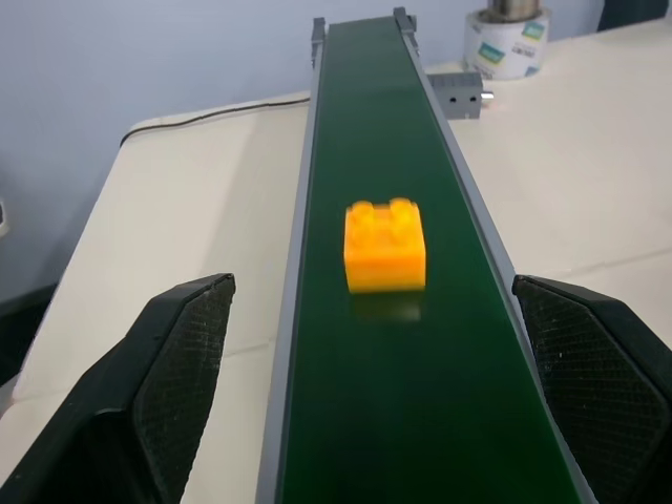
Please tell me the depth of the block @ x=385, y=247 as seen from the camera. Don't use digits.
One hundred fifty-two millimetres.
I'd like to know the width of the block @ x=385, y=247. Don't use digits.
Twenty-nine millimetres.
